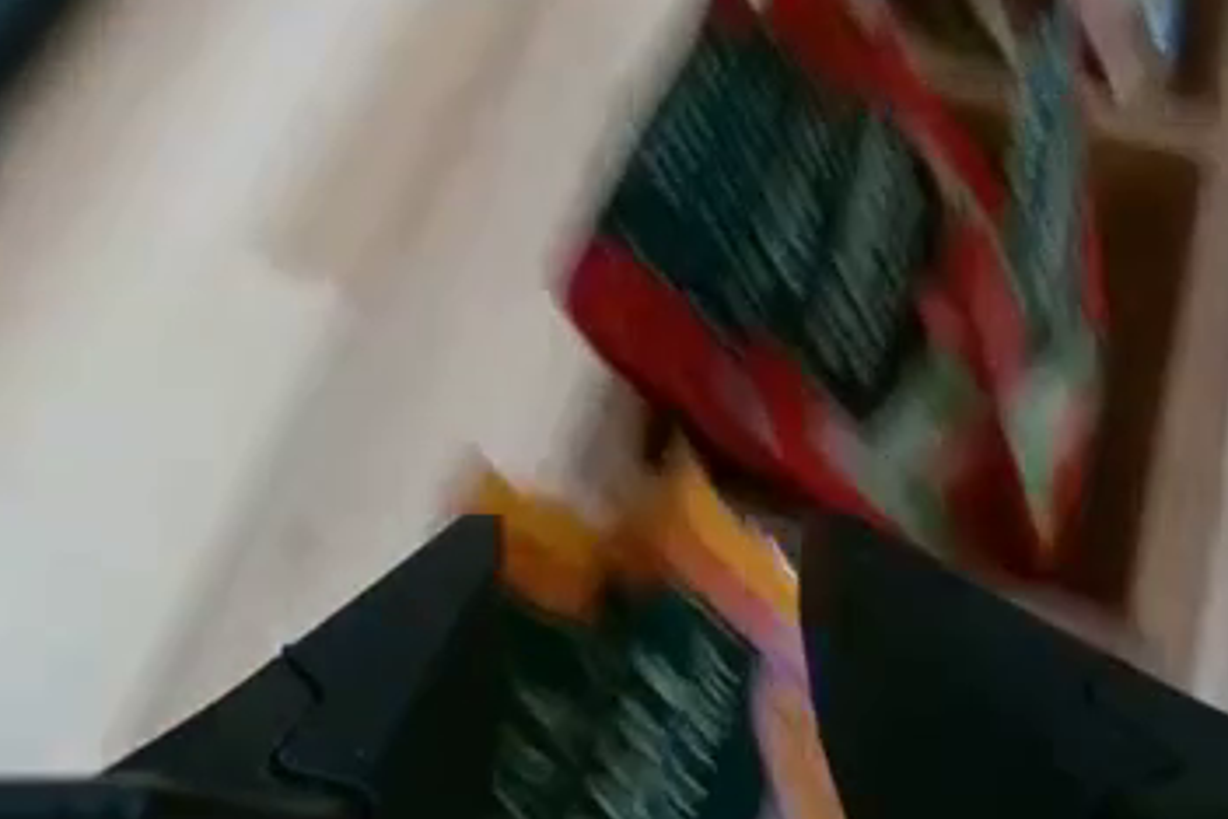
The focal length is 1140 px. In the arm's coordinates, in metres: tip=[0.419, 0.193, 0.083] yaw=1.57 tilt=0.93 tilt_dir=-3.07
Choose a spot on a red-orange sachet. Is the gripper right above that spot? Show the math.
Red-orange sachet: at (634, 747)
Where the gripper would land: (667, 645)
Gap right in the image: about -0.005 m
Gap up in the image: about -0.011 m
Image right, in the arm's axes = (cos(yaw), sin(yaw)) = (cos(1.57), sin(1.57)) = (0.001, 1.000)
Image up, in the arm's axes = (-sin(yaw), cos(yaw)) = (-1.000, 0.001)
Move = gap right * image right + gap up * image up = -0.005 * (0.001, 1.000) + (-0.011) * (-1.000, 0.001) = (0.011, -0.005) m
Goal = tip + move = (0.419, 0.193) + (0.011, -0.005) = (0.430, 0.188) m
Distance to move = sqrt(0.011^2 + (-0.005)^2) = 0.012 m
Lined up (within 0.02 m)? 0.012 < 0.02, so yes
